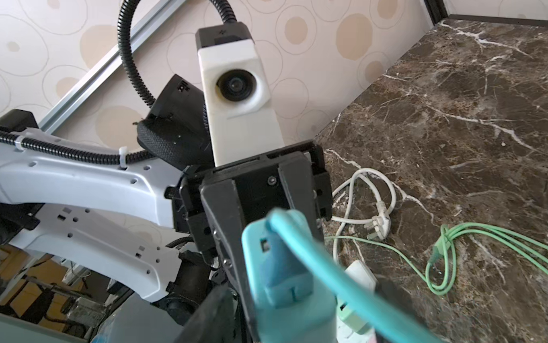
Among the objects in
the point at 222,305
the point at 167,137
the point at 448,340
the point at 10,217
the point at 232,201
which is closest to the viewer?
the point at 222,305

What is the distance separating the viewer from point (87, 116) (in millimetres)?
633

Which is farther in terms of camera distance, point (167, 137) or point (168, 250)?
point (168, 250)

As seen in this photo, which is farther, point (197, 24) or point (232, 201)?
point (197, 24)

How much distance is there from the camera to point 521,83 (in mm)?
378

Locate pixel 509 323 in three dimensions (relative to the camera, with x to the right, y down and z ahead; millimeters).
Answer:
(239, 143, 263)

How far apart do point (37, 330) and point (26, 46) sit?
8.276 ft

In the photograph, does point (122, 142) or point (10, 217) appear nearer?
point (10, 217)

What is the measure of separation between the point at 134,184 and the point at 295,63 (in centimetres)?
48.8

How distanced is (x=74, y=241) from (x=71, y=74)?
38.4 cm

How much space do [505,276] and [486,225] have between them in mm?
56

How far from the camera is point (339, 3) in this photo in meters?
0.61

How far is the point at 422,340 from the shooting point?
0.219ft

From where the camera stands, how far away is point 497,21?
0.48 metres

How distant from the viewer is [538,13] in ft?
1.41

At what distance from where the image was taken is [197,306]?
469 mm

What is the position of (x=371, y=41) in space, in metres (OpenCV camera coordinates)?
(0.261, -0.324, 0.666)

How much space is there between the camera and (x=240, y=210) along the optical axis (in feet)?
0.51

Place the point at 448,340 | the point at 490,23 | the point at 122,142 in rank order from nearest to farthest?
the point at 448,340, the point at 490,23, the point at 122,142

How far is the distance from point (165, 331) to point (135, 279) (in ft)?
0.98

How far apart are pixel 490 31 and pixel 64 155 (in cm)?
71.7

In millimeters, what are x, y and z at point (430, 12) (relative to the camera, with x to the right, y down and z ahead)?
(414, -390, 636)

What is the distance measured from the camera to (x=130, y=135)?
670 mm
